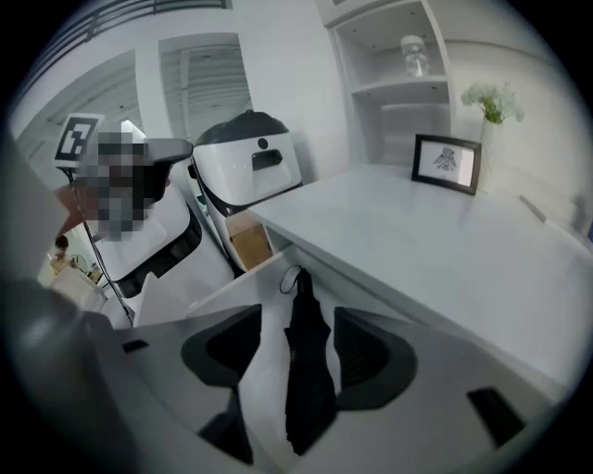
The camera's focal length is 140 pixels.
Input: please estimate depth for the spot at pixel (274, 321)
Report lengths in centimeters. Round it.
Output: 27
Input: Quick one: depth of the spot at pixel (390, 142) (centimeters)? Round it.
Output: 45
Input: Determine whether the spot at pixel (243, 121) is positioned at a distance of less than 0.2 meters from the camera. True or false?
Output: False
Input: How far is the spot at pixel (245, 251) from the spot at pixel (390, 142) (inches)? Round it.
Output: 28
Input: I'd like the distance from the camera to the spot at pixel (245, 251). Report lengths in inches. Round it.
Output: 16
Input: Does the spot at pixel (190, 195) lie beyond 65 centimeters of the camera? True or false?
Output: True
